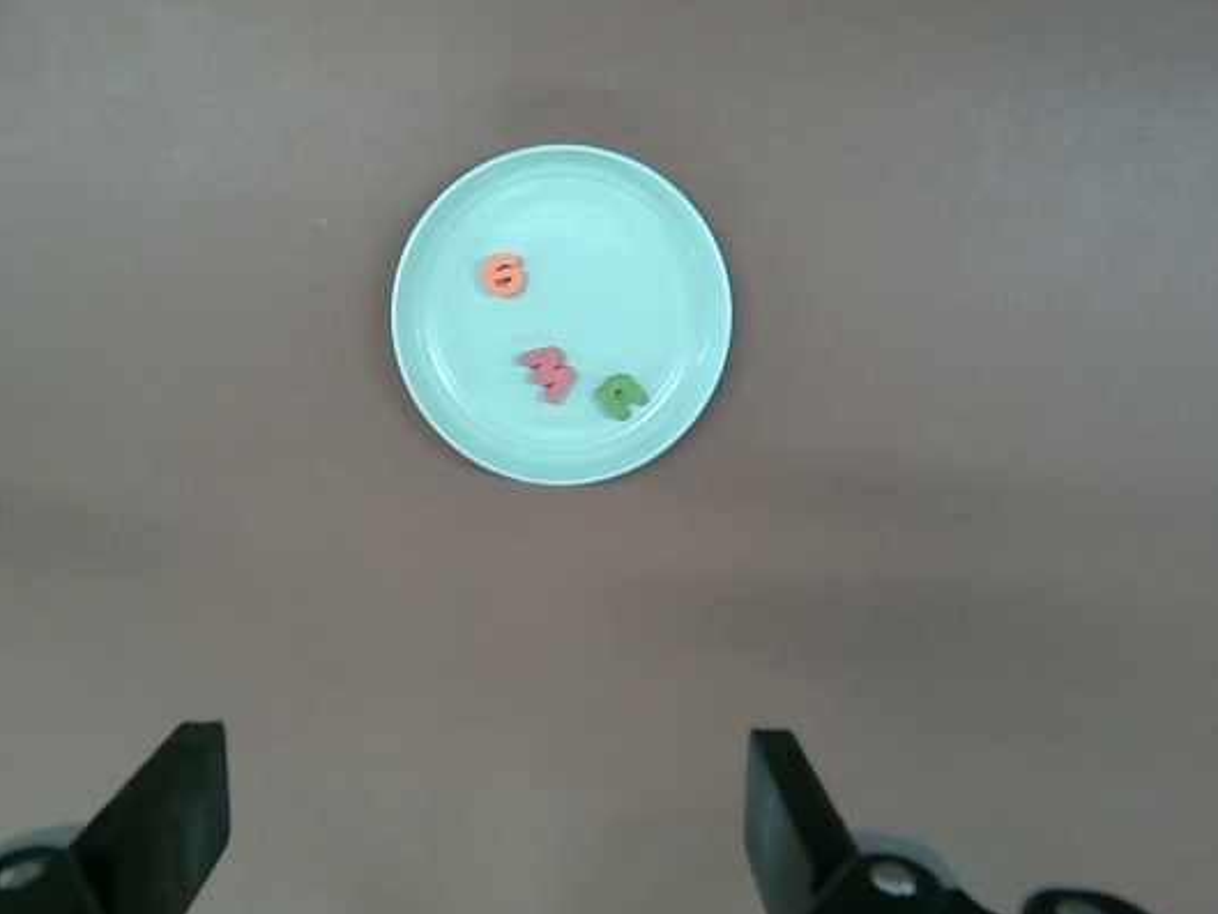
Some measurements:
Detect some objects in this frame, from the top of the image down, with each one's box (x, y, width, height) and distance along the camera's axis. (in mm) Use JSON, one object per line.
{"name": "turquoise plate", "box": [391, 145, 341, 341], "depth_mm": 531}
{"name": "orange number 6", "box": [481, 253, 46, 44], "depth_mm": 529}
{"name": "pink number 3", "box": [520, 345, 56, 60], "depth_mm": 541}

